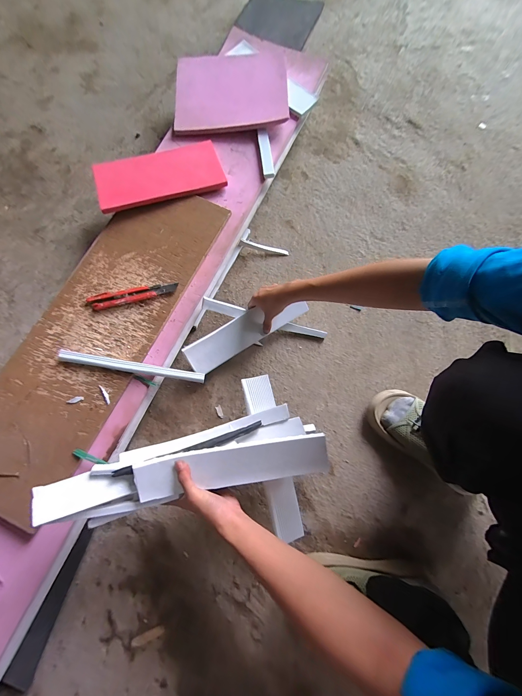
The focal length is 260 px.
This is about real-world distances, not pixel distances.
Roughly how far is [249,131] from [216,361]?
54.3 cm

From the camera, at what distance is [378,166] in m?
0.690

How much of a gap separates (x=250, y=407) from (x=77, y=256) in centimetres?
56.2

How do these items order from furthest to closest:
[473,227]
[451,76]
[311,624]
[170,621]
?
1. [451,76]
2. [473,227]
3. [170,621]
4. [311,624]

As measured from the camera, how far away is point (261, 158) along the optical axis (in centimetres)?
62.0

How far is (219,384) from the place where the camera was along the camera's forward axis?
1.835 ft

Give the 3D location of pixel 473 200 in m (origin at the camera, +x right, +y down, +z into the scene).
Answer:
(0.537, -0.372, 0.671)

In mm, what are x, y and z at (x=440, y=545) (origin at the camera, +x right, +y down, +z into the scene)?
(337, 371, 489)

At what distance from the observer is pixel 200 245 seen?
559 millimetres

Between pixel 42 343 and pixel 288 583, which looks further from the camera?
pixel 42 343

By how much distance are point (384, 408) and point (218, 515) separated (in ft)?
1.168

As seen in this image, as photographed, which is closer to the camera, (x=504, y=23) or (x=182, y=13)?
(x=182, y=13)

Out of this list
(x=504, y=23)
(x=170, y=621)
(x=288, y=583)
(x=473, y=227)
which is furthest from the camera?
(x=504, y=23)

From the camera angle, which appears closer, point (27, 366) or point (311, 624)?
point (311, 624)

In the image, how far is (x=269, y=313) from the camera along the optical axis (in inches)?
19.87

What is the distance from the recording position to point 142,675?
0.437 metres

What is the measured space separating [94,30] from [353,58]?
2.554ft

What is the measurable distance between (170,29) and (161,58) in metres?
0.119

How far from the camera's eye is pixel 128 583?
470mm

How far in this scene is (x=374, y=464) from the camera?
1.710ft

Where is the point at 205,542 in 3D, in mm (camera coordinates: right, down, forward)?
(-103, 362, 483)

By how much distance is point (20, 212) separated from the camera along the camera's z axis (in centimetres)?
66.1

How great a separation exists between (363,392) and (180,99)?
0.796 meters
